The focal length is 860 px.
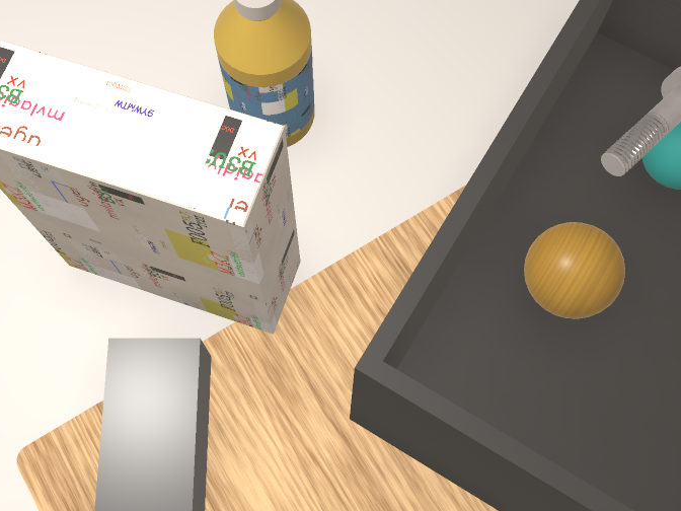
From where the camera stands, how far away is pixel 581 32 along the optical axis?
20.25 inches

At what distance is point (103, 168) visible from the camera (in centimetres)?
43.0

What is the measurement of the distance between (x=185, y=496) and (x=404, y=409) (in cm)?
16.2

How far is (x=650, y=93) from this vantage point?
0.69 meters

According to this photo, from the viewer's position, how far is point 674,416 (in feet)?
1.98

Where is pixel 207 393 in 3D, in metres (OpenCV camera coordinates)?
(-0.092, 0.096, 0.596)

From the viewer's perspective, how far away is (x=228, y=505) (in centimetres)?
58.3

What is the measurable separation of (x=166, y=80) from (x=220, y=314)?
0.669 ft

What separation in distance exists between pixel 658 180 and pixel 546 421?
0.20m

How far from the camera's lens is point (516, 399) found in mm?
605

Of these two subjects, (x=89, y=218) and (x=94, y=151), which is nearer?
(x=94, y=151)

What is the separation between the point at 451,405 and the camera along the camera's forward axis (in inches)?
17.18

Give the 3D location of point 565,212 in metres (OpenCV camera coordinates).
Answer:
(0.168, -0.032, 0.652)

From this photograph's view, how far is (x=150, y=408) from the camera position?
21.66 inches

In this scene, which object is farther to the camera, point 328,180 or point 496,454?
point 328,180

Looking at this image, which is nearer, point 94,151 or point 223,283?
point 94,151

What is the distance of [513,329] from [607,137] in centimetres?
17.3

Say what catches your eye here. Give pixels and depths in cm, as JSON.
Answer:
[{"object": "ball", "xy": [575, 270], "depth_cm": 57.0}, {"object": "box", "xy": [140, 181], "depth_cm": 42.8}, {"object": "bolt", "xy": [676, 105], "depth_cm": 59.1}]
